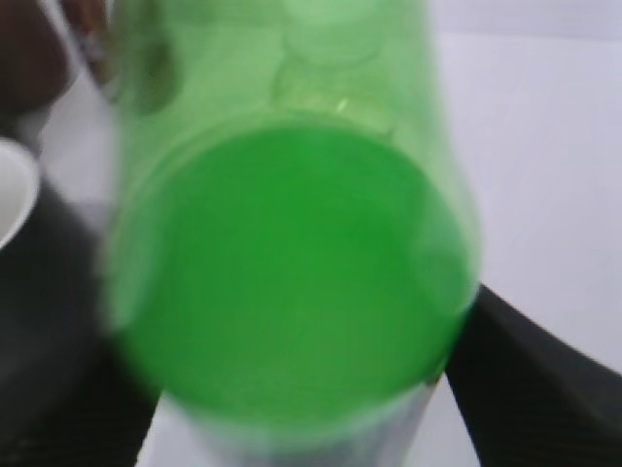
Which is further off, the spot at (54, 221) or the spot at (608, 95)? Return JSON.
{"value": "spot at (608, 95)"}
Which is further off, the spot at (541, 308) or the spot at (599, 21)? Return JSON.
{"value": "spot at (599, 21)"}
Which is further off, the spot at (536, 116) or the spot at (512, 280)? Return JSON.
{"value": "spot at (536, 116)"}
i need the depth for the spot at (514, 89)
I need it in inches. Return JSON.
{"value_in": 11.7}
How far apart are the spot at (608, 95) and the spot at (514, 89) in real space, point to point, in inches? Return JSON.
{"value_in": 2.1}
